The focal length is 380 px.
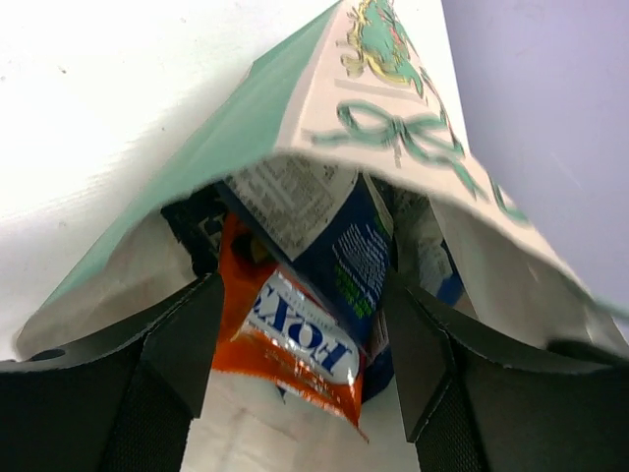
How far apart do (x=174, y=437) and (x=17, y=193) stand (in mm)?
196

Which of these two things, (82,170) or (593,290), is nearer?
(82,170)

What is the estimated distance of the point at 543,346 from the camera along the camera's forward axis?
4.50 inches

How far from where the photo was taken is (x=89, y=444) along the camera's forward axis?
70 millimetres

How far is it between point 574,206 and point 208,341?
20.44 inches

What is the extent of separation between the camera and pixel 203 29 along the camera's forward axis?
0.281 m

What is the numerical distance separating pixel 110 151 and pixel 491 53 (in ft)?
1.525

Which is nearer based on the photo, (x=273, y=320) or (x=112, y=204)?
(x=273, y=320)

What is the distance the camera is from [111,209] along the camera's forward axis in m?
0.249

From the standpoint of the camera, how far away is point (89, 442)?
0.228 feet

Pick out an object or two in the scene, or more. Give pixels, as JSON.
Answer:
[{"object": "orange packet", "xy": [296, 339]}, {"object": "dark blue packet", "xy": [345, 255]}, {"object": "bag", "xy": [373, 88]}]

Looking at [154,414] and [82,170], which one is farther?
[82,170]

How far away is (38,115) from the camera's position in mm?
223

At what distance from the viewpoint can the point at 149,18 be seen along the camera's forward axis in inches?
10.15

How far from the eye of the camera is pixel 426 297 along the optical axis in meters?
0.108

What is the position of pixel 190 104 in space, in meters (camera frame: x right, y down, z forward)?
(-0.095, -0.098, 0.278)

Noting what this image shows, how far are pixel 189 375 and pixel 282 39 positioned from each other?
0.295 meters

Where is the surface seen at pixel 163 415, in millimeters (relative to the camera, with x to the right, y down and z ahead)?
(-40, 45, 97)
